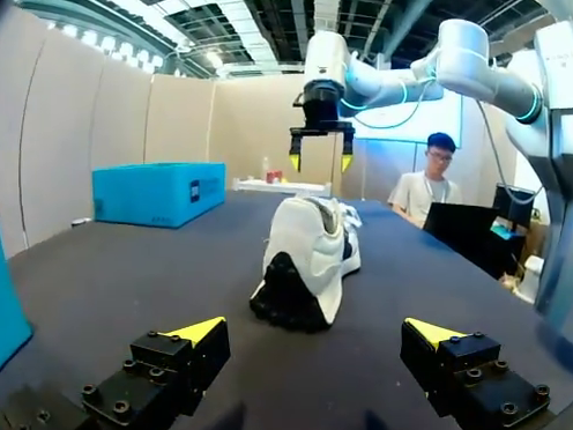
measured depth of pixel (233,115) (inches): 100.0
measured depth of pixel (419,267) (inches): 14.8
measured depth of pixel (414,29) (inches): 124.7
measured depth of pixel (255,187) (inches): 78.0
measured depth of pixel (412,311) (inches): 9.8
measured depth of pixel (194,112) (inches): 97.7
